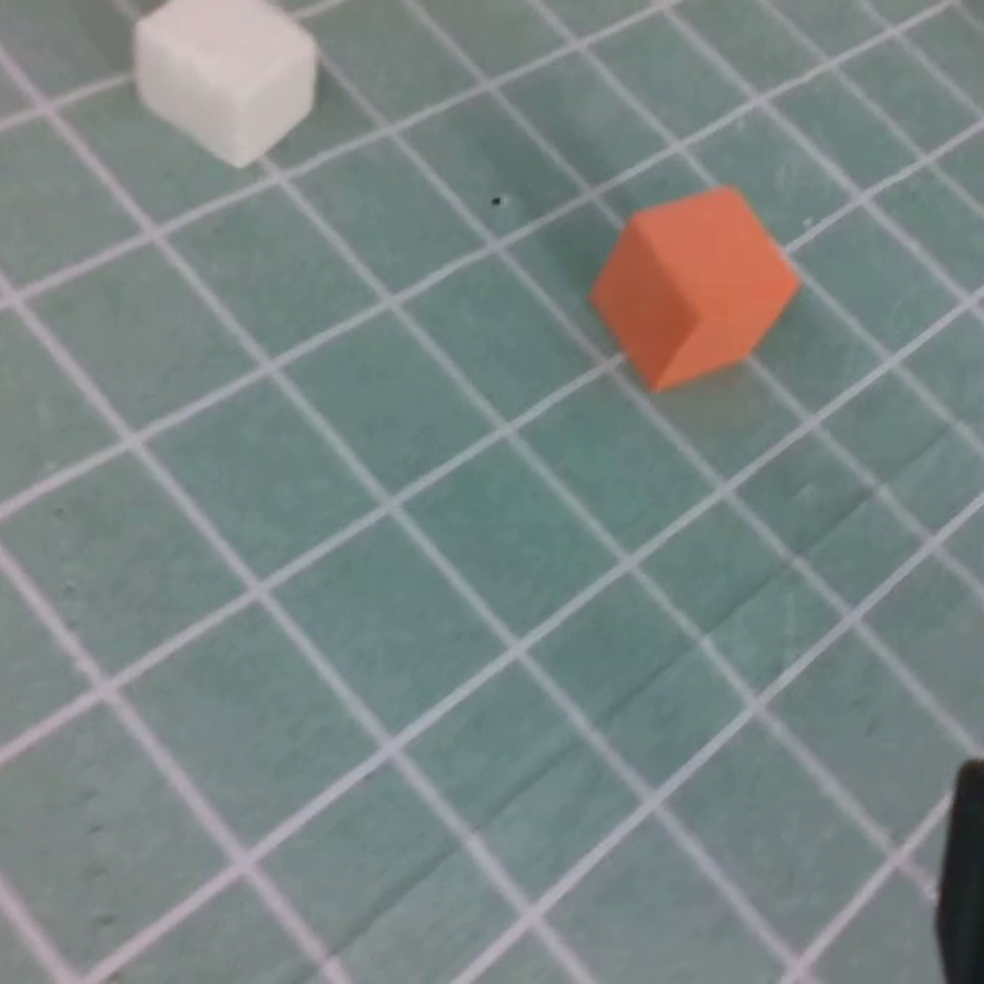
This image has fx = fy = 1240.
To grasp the orange cube, the gripper must open about 0.050 meters.
The camera sees the orange cube at a depth of 0.324 meters.
